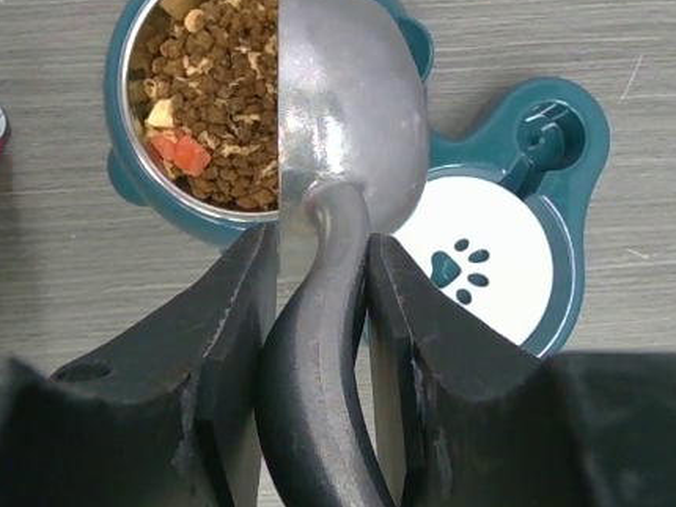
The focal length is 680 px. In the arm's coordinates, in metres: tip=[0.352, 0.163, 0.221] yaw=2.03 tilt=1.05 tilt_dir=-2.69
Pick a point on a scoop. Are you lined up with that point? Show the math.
Scoop: at (352, 120)
Going straight down, the gripper lands at: (317, 247)
Error right in the picture ≈ 0.008 m
Error up in the picture ≈ 0.032 m
Picture right, in the arm's axes = (cos(yaw), sin(yaw)) = (cos(2.03), sin(2.03)) = (-0.443, 0.896)
Picture up, in the arm's axes = (-sin(yaw), cos(yaw)) = (-0.896, -0.443)
Move = error right · picture right + error up · picture up = 0.008 · (-0.443, 0.896) + 0.032 · (-0.896, -0.443) = (-0.032, -0.007) m
Goal = tip + move = (0.352, 0.163) + (-0.032, -0.007) = (0.320, 0.156) m
Length of the move = √((-0.032)² + (-0.007)²) = 0.033 m
Lined up (within 0.02 m)? 0.033 ≥ 0.02, so no
